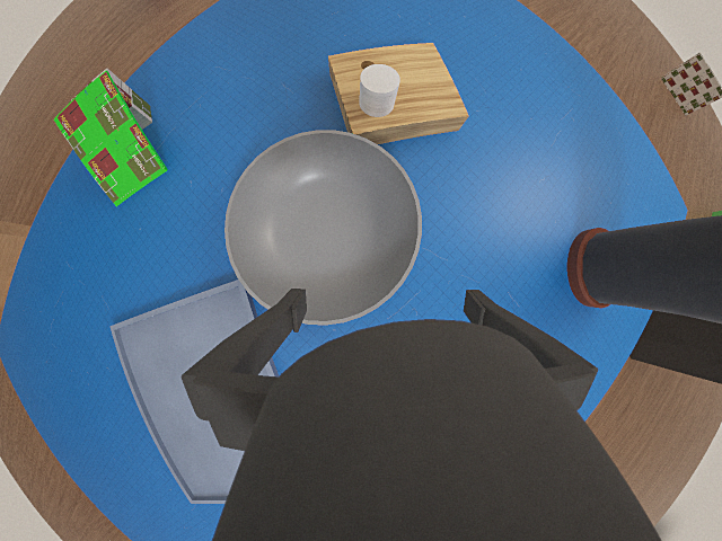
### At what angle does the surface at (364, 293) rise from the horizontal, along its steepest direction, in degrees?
approximately 54°

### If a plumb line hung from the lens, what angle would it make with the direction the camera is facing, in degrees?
approximately 2°

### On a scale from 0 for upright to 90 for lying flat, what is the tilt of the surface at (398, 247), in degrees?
approximately 37°

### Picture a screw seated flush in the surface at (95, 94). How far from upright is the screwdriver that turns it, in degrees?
approximately 50°

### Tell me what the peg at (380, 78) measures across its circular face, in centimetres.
approximately 3 cm

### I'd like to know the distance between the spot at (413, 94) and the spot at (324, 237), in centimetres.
approximately 16 cm

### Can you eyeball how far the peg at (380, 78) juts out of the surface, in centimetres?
approximately 4 cm

